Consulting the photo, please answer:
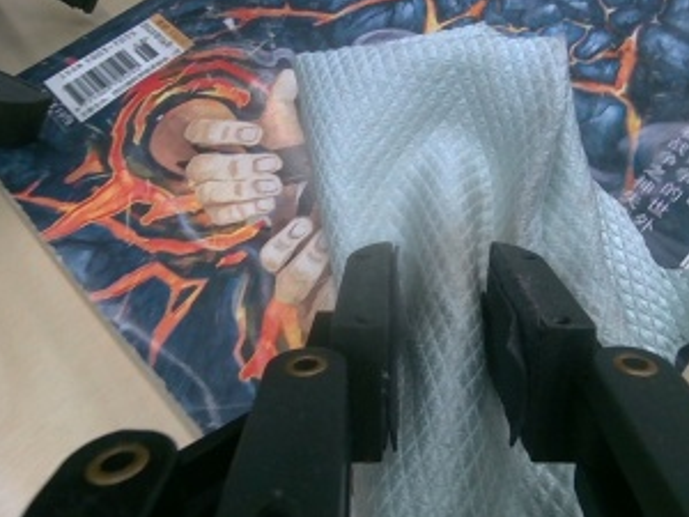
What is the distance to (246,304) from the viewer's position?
0.120 meters

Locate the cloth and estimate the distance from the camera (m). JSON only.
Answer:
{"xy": [460, 207], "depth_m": 0.095}

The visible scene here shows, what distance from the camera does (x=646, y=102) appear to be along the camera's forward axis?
13.7 cm

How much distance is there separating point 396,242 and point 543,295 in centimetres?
3.2

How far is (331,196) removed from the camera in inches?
4.09

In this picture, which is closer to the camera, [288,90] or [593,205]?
[593,205]

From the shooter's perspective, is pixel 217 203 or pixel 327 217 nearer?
pixel 327 217

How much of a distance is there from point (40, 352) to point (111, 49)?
0.294ft

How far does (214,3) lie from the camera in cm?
16.0

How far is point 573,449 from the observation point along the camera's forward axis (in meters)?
0.071

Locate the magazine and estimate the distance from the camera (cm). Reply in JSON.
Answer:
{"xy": [194, 116], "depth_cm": 14.3}

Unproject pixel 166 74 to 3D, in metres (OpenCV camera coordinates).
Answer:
(-0.051, -0.053, 0.149)

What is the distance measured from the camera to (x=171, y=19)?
15.8 centimetres

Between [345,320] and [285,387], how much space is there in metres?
0.014

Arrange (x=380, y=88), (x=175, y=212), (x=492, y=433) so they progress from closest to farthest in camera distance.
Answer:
(x=492, y=433) < (x=380, y=88) < (x=175, y=212)

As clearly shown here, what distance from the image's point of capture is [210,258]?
4.93 inches

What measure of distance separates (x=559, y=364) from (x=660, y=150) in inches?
3.72

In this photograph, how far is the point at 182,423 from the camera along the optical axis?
116 mm

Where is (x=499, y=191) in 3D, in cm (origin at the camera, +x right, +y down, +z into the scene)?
(3.1, -1.3, 9.8)
